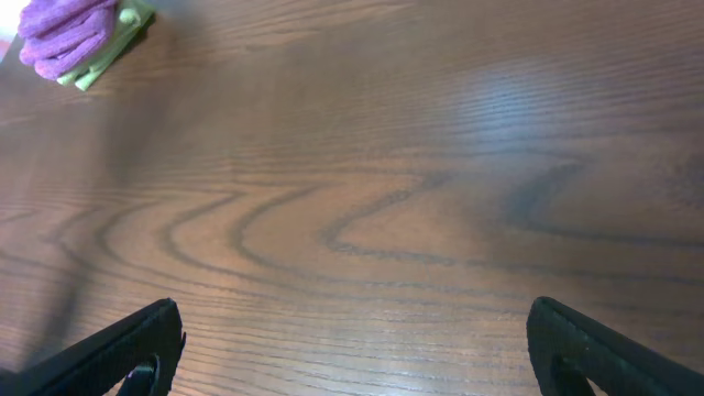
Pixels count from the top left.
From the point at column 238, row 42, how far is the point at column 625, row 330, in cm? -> 45.2
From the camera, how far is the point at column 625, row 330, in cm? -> 18.8
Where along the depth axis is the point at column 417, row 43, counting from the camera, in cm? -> 31.5
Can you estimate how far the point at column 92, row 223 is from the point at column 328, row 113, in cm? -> 32.5
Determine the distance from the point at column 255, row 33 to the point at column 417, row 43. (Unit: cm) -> 21.0
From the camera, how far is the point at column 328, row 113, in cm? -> 32.9
